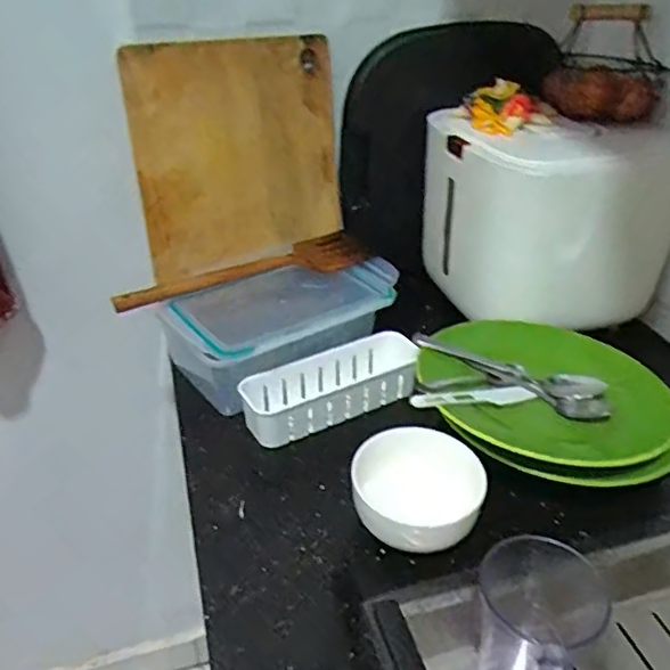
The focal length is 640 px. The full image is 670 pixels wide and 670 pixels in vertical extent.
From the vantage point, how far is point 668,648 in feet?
1.723

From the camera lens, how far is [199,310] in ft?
2.427

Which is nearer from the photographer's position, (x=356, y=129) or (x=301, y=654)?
(x=301, y=654)

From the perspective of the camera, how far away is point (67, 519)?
1.074m

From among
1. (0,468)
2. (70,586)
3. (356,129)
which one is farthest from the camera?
(70,586)

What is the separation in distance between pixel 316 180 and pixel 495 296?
0.271 metres

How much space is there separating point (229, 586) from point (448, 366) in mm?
293

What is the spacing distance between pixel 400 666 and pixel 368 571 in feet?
0.289

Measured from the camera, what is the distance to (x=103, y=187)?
40.59 inches

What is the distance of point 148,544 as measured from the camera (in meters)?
1.211

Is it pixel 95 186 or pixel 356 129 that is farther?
pixel 95 186

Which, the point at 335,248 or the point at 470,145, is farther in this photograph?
the point at 335,248

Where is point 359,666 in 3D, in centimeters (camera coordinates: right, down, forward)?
(1.8, 24.4, 46.9)

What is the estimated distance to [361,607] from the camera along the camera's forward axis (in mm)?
507

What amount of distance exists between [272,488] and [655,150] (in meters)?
0.573

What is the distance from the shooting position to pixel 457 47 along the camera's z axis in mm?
748

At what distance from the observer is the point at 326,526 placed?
57.6 centimetres

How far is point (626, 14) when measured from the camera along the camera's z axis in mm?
729

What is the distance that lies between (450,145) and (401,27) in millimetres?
171

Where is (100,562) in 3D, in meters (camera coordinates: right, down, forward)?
(-0.428, 0.416, 1.163)

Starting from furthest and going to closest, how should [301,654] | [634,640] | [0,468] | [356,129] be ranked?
[0,468] → [356,129] → [634,640] → [301,654]

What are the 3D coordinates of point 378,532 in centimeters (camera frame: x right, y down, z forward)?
(3.7, 16.8, 54.2)

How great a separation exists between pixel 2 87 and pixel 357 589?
572 mm
